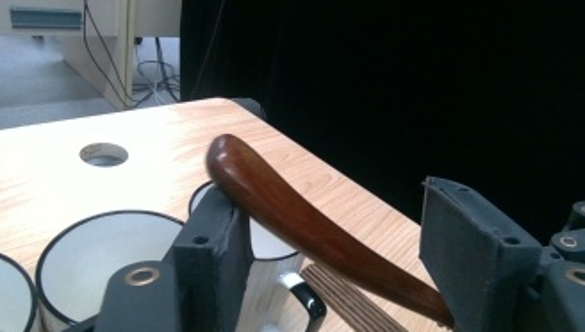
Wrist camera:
How far back from the lens is the spot at pixel <379, 284>? -> 10.1 centimeters.
Along the viewing direction, how far away is the spot at pixel <571, 252>? -> 12.7 centimeters.
closest to cam between the spot at pixel <432, 38> and the spot at pixel <88, 106>? -> The spot at pixel <432, 38>.
Can you estimate how far the spot at pixel <255, 172> is from the spot at pixel <88, 106>? -> 179.8 centimeters.
Which one is less deep in the scene, the spot at pixel <255, 172> or the spot at pixel <295, 45>? -> The spot at pixel <255, 172>.
Guess how far the spot at pixel <65, 307> is from the lens. -> 19.7 centimeters.
How far is it from the spot at pixel <65, 307> over to the spot at pixel <295, 45>? -> 141.9 centimeters.
